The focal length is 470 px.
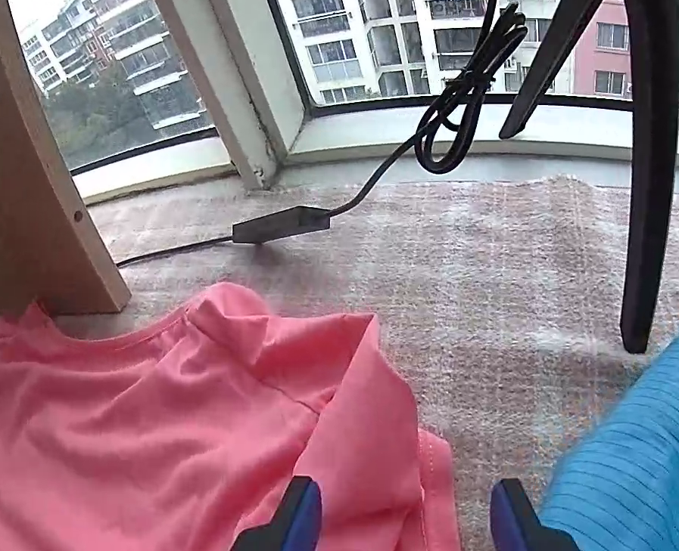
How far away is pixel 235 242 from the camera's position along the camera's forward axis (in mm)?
281

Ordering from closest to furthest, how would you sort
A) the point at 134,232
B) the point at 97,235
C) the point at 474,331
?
the point at 474,331, the point at 97,235, the point at 134,232

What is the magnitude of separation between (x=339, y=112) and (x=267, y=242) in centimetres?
12.2

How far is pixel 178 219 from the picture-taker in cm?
34.0

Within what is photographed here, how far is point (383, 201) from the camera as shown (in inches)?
11.12

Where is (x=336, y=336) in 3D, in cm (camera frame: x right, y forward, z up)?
(-0.1, 20.6, -2.7)

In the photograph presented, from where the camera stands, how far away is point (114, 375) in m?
0.245

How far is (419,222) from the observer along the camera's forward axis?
0.859 ft

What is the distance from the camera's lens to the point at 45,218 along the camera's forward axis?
0.255m

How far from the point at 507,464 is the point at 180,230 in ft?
0.889

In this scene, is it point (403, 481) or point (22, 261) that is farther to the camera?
point (22, 261)

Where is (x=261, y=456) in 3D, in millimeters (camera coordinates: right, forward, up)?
(-34, 183, -74)

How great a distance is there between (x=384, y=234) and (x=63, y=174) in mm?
201

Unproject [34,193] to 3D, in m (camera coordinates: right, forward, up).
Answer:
(-0.192, 0.244, 0.060)

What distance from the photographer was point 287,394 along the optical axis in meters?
0.205

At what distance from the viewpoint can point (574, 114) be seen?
0.895 feet

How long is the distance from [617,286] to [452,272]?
84mm

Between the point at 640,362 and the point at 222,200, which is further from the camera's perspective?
the point at 222,200

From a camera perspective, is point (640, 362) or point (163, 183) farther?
point (163, 183)

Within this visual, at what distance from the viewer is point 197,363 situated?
0.229m

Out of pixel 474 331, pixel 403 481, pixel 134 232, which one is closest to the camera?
pixel 403 481

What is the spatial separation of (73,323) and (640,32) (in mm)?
364

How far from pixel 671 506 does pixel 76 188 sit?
1.098ft
